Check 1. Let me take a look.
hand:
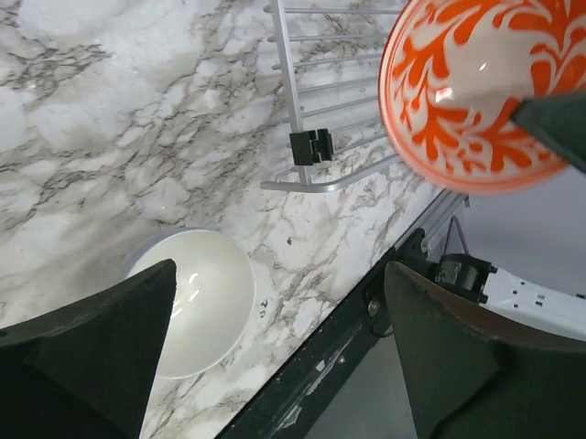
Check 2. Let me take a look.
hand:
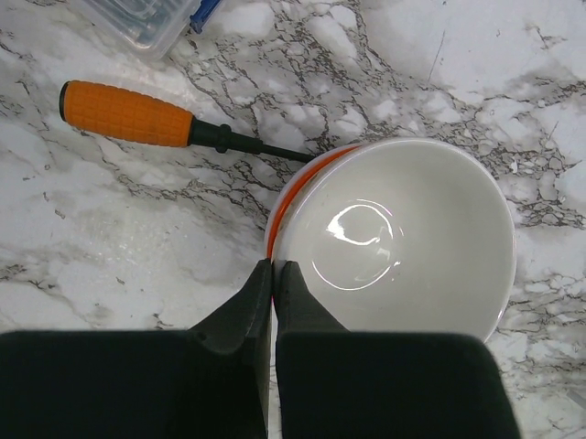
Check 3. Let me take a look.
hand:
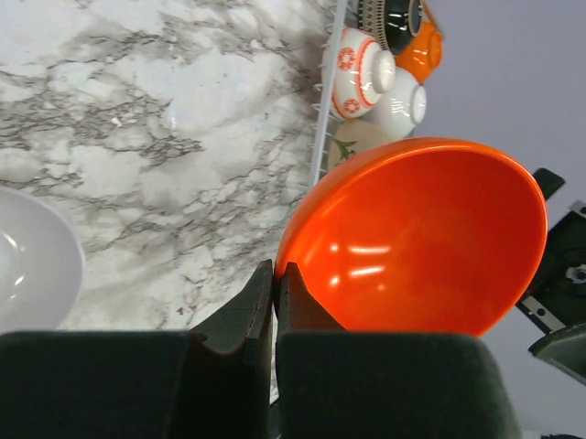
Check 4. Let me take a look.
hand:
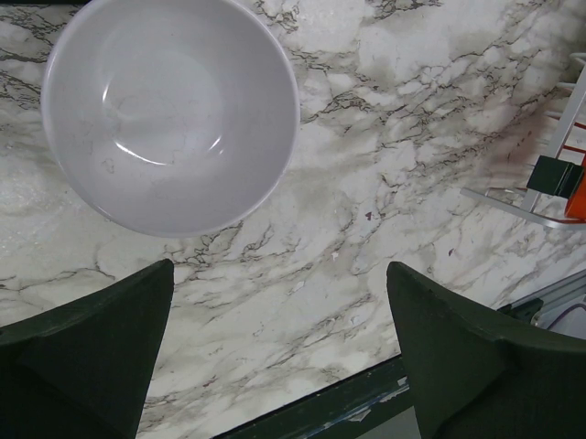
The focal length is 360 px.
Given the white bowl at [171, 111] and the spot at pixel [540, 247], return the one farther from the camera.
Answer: The spot at pixel [540, 247].
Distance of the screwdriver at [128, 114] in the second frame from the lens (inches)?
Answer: 7.3 inches from the camera.
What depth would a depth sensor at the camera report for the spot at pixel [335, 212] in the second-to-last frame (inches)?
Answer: 6.8 inches from the camera.
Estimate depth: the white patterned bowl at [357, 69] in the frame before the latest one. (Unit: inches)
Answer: Around 16.5 inches.
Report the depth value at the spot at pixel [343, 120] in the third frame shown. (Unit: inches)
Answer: I'd say 18.9 inches.
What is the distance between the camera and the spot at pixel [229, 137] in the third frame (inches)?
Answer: Somewhere near 15.4 inches.
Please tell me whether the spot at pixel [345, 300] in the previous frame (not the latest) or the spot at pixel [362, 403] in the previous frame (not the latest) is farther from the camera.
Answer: the spot at pixel [345, 300] in the previous frame (not the latest)
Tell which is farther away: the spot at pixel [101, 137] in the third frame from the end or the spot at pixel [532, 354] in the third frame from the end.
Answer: The more distant is the spot at pixel [532, 354] in the third frame from the end.
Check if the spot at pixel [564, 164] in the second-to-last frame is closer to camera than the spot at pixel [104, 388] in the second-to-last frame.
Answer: Nope.
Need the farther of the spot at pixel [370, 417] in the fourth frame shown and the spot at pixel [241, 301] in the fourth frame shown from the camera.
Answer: The spot at pixel [370, 417] in the fourth frame shown is further away.
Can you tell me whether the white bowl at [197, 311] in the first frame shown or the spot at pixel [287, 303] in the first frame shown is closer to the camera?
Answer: That's the white bowl at [197, 311] in the first frame shown.
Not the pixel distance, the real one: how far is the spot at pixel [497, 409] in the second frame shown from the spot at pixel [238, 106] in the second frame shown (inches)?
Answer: About 8.4 inches.
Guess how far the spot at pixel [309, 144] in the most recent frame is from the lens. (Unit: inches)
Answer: The camera is 10.1 inches from the spot at pixel [309, 144] in the most recent frame.
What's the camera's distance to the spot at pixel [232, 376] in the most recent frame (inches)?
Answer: Approximately 12.6 inches.
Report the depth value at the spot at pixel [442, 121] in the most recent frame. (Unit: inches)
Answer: Its depth is about 12.4 inches.
